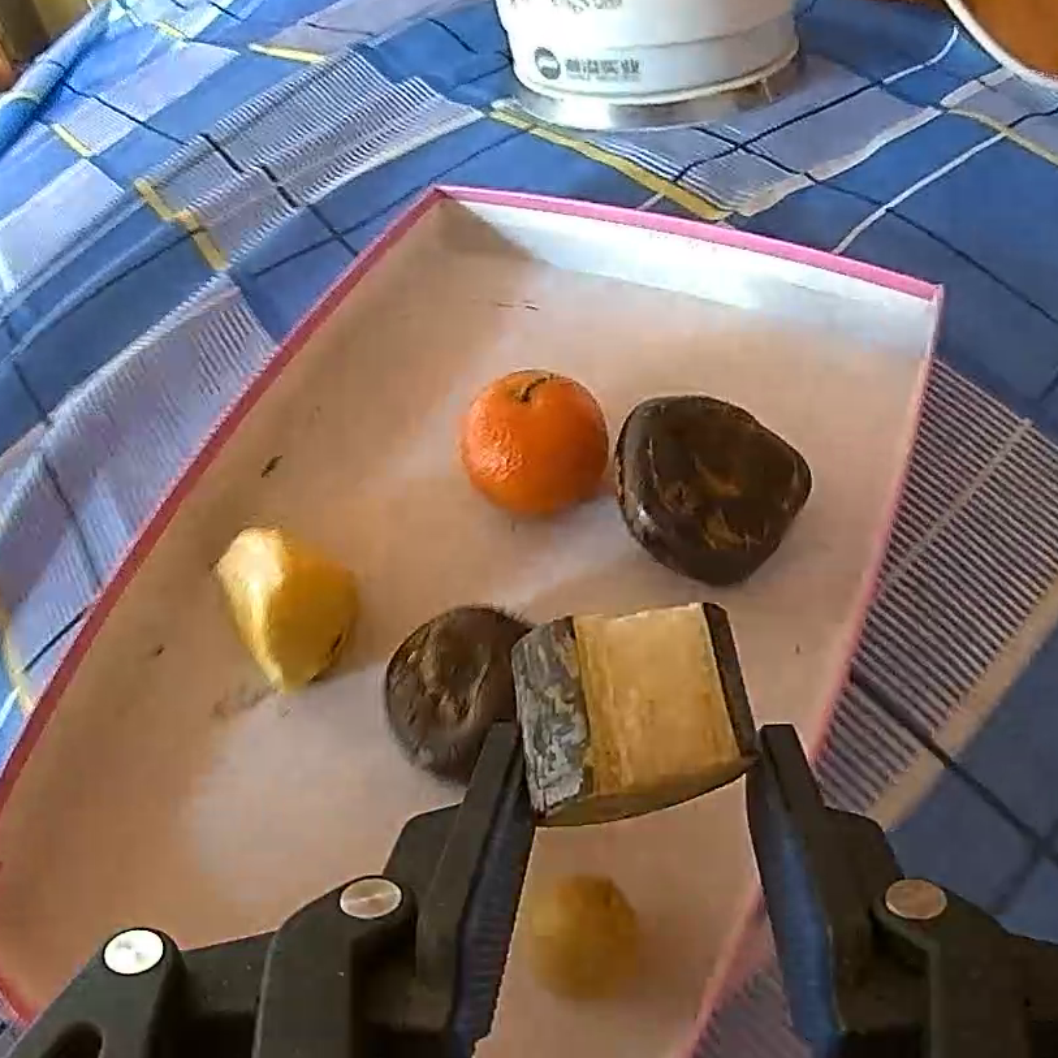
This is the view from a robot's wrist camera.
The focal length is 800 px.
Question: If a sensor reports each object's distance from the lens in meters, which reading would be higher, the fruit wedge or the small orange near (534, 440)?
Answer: the small orange

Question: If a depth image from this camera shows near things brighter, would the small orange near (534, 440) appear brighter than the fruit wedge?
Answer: no

